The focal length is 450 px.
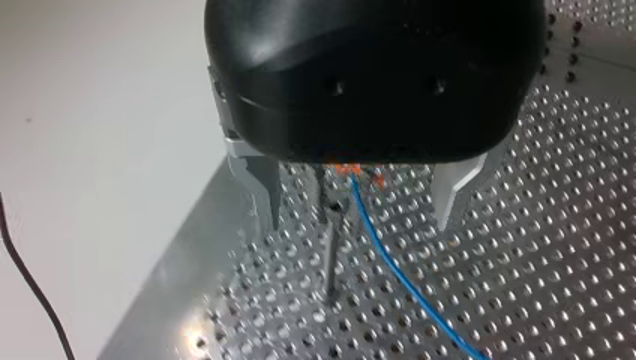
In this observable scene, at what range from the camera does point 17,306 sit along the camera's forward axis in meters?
0.337

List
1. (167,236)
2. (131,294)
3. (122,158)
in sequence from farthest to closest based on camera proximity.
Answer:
(122,158) > (167,236) > (131,294)

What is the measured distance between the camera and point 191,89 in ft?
1.517

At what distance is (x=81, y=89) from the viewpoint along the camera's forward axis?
1.480ft

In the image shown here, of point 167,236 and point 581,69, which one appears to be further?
point 581,69

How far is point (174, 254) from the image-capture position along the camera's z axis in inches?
14.14

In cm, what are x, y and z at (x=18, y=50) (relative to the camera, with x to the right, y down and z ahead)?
(-31.8, -15.1, 47.6)

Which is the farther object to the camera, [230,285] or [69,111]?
[69,111]

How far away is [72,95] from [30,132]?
0.177 feet

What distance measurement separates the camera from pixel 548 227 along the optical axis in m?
0.381

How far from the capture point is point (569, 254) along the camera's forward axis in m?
0.369

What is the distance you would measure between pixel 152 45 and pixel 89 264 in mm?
250

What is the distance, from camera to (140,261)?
0.357 m

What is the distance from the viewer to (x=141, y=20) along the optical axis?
0.508 metres

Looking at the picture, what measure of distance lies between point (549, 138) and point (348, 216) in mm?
215

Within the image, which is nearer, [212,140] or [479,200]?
[479,200]

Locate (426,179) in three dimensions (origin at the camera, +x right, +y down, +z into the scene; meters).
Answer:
(0.091, -0.013, 0.399)

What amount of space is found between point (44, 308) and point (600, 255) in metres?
0.431

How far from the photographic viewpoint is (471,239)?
14.70 inches

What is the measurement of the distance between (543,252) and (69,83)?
466 mm

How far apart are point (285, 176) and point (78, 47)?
279mm

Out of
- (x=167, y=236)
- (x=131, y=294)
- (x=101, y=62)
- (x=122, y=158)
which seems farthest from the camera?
(x=101, y=62)

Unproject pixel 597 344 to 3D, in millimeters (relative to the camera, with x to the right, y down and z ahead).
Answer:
(199, 109, 331)
